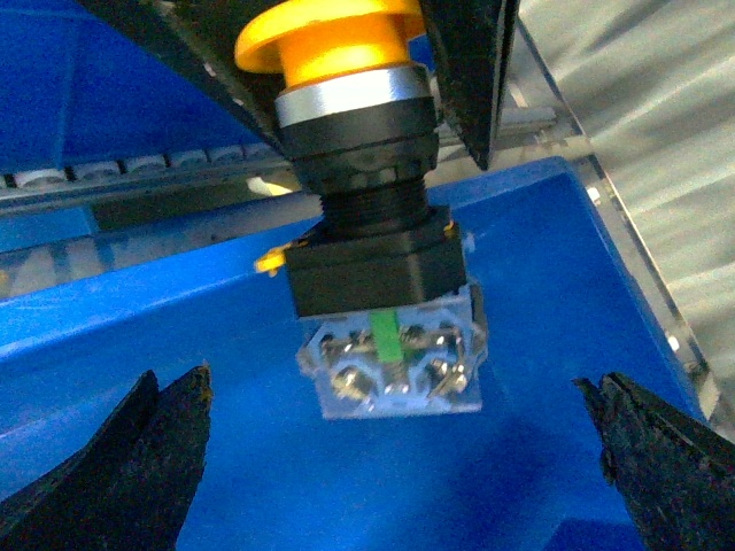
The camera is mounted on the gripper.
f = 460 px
Operator: how about the spot at column 53, row 421, is it farther than 40 centimetres from the camera
Yes or no?
Robot: No
Operator: how about the spot at column 368, row 451, is it farther than 20 centimetres from the camera
Yes or no?
Robot: Yes
Operator: how about the spot at column 64, row 17, is it farther than 46 centimetres from the camera
Yes or no?
Robot: No
Operator: how about the spot at column 705, row 473, is it farther than 4 centimetres from the camera
Yes or no?
Robot: Yes
Operator: how about the spot at column 535, row 287, is it farther than 30 centimetres from the camera
Yes or no?
Robot: Yes
